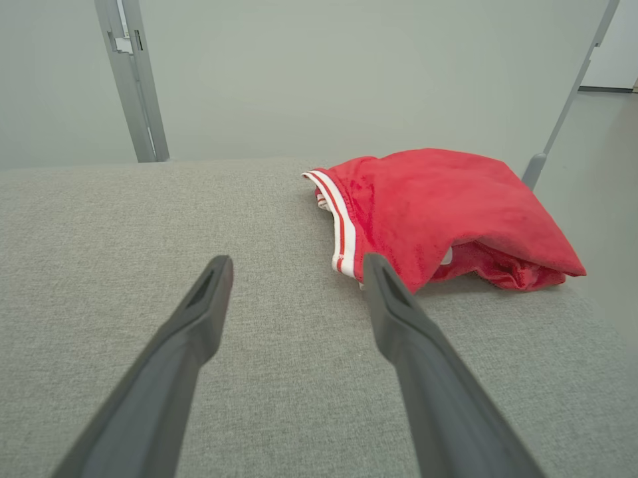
When you look at this picture and think about how far things are from the camera, which would you say is nearer, the red garment at x=438, y=205 or the point at x=260, y=62?
A: the red garment at x=438, y=205
B: the point at x=260, y=62
Answer: A
Judge whether the point at x=481, y=133 lies more than 100 cm away from the camera.
A: Yes
B: No
Answer: B
Straight-line distance, the point at x=256, y=164 to the red garment at x=438, y=205?
A: 25.3 cm
B: 15.1 cm
Answer: A
Give the depth of the point at x=347, y=186 relative to the camera.
A: 31.3 cm
B: 54.9 cm
Answer: A
How far away does the point at x=535, y=423 sit from the point where this was shot?
A: 35.4 cm
B: 11.6 cm
C: 20.3 cm
Answer: C
How far from the point at x=347, y=186 is the point at x=535, y=423?
A: 21.8 cm
B: 13.5 cm
Answer: A
From where the camera sits, does the point at x=256, y=164 lie nearer than the point at x=410, y=94?
A: Yes
B: No
Answer: A
